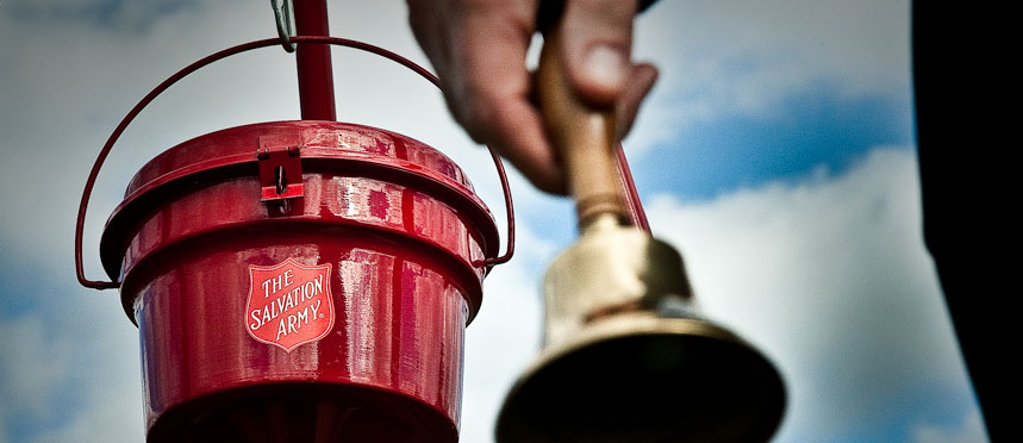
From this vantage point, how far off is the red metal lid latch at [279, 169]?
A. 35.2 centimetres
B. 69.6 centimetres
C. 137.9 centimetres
C
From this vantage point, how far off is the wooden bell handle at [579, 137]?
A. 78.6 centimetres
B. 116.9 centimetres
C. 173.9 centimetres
A
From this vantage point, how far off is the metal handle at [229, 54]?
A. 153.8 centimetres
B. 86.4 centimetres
A
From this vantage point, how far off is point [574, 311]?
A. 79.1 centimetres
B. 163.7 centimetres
A
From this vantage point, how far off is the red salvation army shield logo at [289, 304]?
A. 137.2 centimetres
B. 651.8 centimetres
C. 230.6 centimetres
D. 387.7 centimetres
A
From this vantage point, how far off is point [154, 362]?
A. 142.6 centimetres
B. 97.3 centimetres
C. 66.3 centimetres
A
